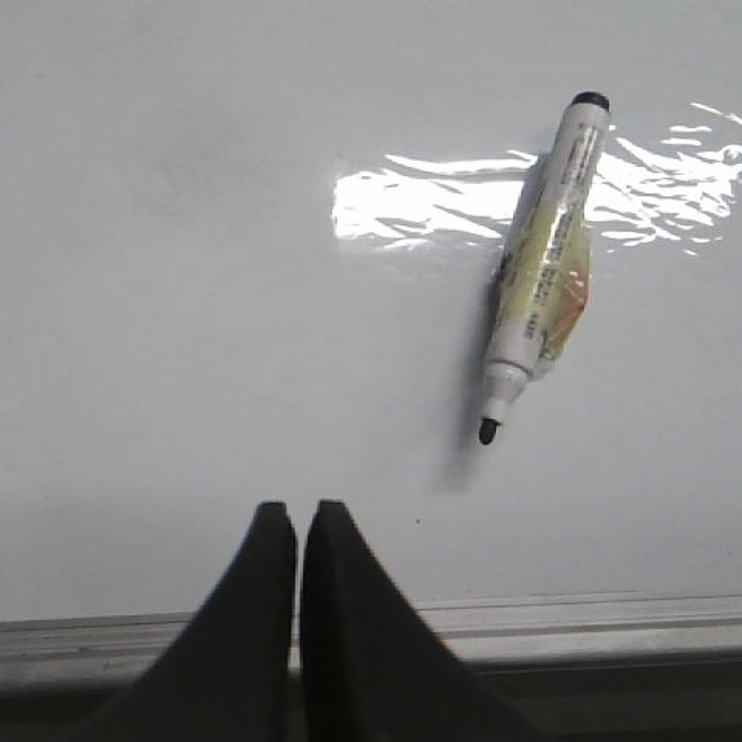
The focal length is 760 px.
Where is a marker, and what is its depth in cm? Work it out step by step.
Position in the image: (541, 269)
Opposite edges: (504, 262), (588, 276)
Size in pixels = √((588 − 504)² + (276 − 262)²) = 85 px
Real size ≈ 2.8 cm
Depth = focal length × real size ÷ size in pixels = 760 × 2.8 ÷ 85 = 25.0 cm
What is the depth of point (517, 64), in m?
0.295
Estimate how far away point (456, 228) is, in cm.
27.4
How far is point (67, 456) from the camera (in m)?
0.247
